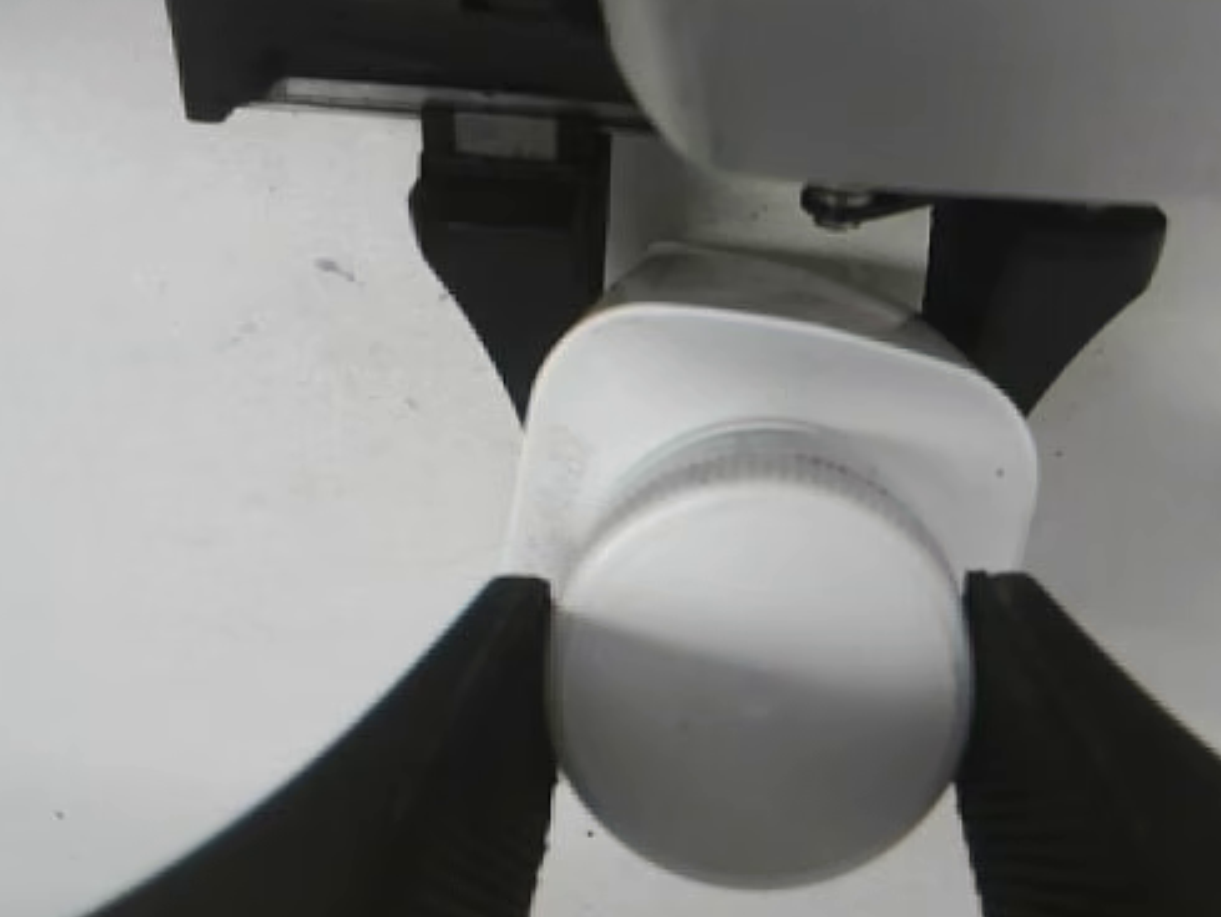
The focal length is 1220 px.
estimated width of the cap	38 millimetres
